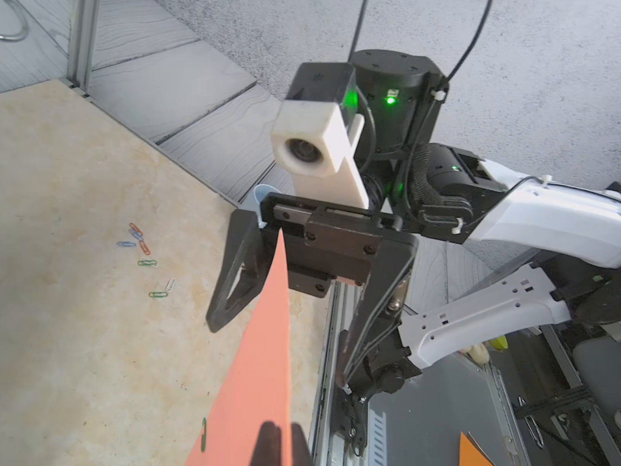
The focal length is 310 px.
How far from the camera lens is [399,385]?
50.2 centimetres

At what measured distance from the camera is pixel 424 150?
0.866 feet

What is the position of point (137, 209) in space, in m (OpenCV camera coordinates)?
(-0.302, -0.037, 0.515)

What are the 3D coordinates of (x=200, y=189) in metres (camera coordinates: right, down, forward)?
(-0.236, -0.085, 0.652)

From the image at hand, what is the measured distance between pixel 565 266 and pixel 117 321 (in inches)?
21.70

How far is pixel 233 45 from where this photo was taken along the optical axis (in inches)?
24.34

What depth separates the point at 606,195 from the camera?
359mm

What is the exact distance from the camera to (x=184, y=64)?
2.084ft

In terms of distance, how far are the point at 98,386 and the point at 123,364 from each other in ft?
0.12

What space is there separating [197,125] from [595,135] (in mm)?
741

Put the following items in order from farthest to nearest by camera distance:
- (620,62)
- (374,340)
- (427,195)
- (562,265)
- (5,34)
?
(620,62), (5,34), (562,265), (427,195), (374,340)

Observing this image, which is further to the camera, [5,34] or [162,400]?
[5,34]

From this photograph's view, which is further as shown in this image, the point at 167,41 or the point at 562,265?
the point at 167,41

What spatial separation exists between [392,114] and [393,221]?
7.5cm

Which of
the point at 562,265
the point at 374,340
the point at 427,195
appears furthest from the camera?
the point at 562,265

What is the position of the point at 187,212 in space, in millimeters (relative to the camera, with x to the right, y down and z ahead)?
(-240, -36, 586)

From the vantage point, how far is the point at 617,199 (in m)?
0.35

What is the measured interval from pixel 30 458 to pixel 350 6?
2.374ft

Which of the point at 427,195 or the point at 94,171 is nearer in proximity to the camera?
the point at 427,195

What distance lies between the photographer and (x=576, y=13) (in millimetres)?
546

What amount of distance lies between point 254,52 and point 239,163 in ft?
0.68

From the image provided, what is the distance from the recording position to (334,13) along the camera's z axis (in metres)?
0.58

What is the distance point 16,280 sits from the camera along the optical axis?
33.6cm
